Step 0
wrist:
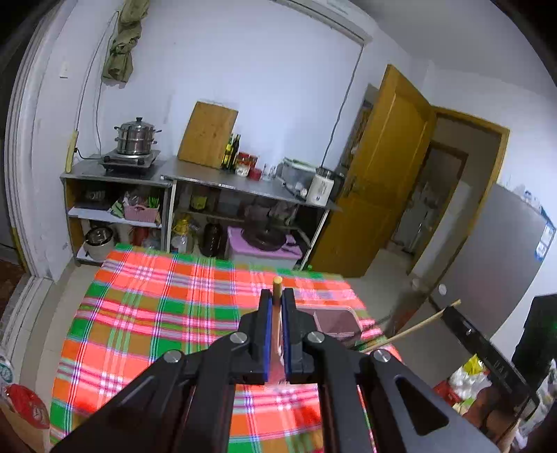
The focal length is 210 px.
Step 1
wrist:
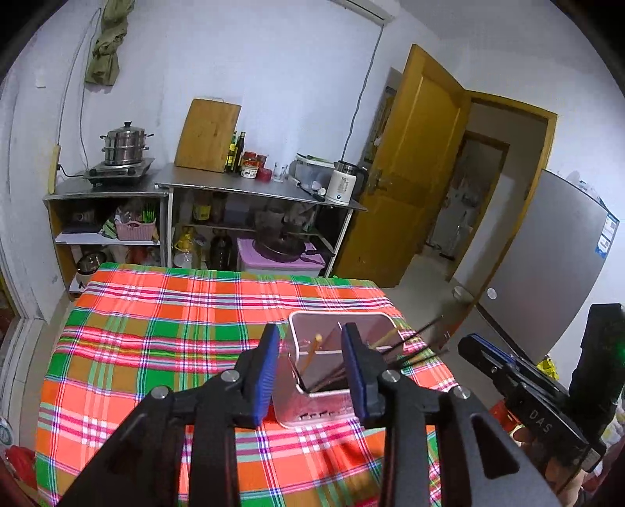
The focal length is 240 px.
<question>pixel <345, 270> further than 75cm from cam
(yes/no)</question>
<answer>yes</answer>
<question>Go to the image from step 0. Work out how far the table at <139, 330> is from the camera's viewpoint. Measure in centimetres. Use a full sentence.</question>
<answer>As far as I can tell, the table at <139, 330> is 31cm from the camera.</answer>
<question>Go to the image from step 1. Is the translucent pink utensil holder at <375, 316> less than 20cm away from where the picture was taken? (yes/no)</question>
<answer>no</answer>
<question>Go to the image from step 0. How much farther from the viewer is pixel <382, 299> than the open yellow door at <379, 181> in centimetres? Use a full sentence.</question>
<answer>Relative to the camera, pixel <382, 299> is deeper than the open yellow door at <379, 181> by 40cm.</answer>
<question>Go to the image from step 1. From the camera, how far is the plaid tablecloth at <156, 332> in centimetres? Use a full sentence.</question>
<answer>The picture puts the plaid tablecloth at <156, 332> at a depth of 33cm.</answer>
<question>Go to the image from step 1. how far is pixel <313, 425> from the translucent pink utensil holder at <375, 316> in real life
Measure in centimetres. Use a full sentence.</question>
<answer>The distance separating the translucent pink utensil holder at <375, 316> and pixel <313, 425> is roughly 18cm.</answer>
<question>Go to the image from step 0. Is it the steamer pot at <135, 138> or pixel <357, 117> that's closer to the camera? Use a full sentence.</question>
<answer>Depth-wise, of the steamer pot at <135, 138> and pixel <357, 117>, the nearer is the steamer pot at <135, 138>.</answer>
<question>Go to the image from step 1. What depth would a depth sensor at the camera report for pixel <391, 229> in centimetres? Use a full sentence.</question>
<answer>The picture puts pixel <391, 229> at a depth of 174cm.</answer>
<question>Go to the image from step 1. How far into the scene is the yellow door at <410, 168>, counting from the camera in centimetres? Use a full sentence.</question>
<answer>The distance from the camera to the yellow door at <410, 168> is 148cm.</answer>
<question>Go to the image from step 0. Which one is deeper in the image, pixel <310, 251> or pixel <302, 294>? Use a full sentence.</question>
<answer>Depth comparison of pixel <302, 294> and pixel <310, 251>: the farther is pixel <310, 251>.</answer>
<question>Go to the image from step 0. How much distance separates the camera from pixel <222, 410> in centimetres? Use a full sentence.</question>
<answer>Seen from the camera, pixel <222, 410> lies at a depth of 4cm.</answer>
